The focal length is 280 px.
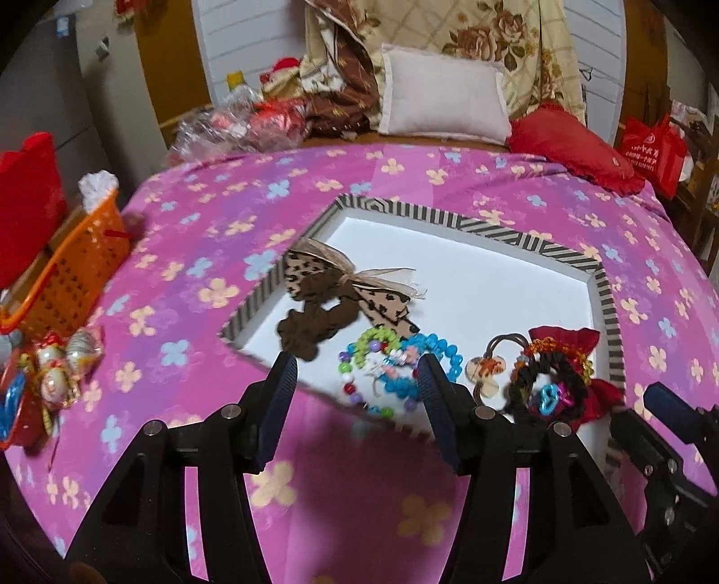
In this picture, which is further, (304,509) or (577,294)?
(577,294)

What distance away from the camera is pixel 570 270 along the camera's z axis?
0.813ft

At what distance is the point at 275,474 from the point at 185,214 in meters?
0.457

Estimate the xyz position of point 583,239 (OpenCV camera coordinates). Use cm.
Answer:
(34.0, -8.2, 30.3)

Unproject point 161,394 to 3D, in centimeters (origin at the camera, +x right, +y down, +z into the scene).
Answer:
(-18.8, 9.7, 20.6)

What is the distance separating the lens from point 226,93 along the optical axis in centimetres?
80.4

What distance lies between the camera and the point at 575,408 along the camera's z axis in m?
0.142

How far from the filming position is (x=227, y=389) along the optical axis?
0.211 meters

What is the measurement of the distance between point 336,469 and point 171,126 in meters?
1.422

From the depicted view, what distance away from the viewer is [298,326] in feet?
0.734

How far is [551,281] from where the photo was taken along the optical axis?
252mm

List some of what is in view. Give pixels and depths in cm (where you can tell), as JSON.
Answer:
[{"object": "white pillow", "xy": [443, 103], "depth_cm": 62.9}, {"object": "brown scrunchie", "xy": [333, 297], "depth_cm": 25.1}, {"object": "round-charm hair tie", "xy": [488, 371]}, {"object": "orange basket", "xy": [77, 265]}, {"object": "red bow", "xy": [601, 399]}, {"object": "red cushion", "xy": [571, 144], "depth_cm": 46.5}]

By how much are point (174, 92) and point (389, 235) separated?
48.76 inches

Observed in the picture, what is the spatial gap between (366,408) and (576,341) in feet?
0.622

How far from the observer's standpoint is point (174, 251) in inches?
13.99

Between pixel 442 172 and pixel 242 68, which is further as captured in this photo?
pixel 242 68

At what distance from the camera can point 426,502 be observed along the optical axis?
14.3 centimetres

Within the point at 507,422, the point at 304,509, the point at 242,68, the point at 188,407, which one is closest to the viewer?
the point at 507,422
